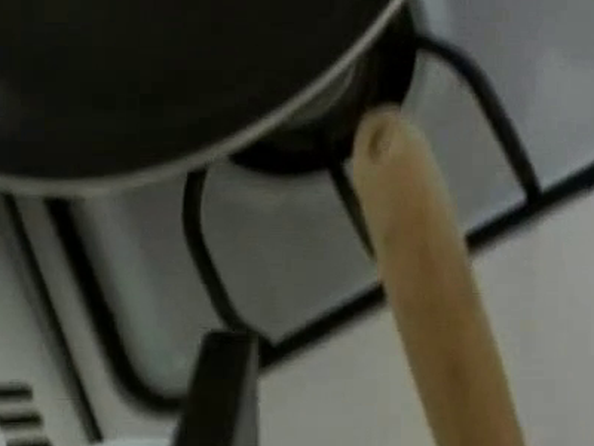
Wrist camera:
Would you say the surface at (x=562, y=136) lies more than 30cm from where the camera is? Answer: Yes.
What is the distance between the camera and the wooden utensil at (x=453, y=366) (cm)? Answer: 16.2cm, roughly.
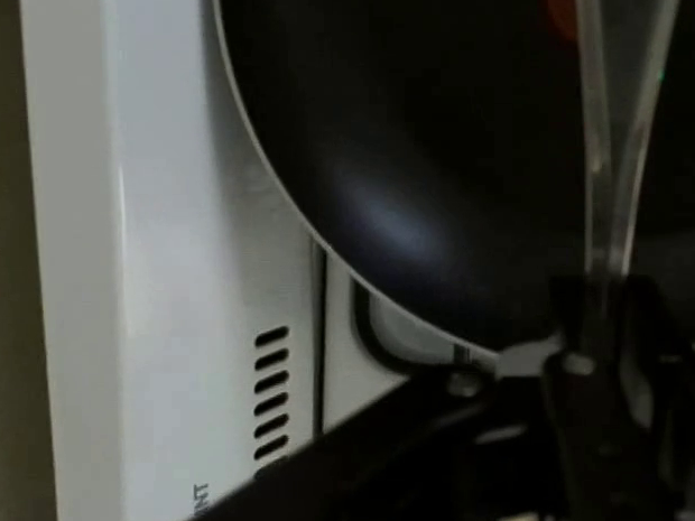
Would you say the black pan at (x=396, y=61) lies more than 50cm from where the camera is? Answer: No.
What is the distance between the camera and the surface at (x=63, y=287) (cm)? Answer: 29.5cm, roughly.
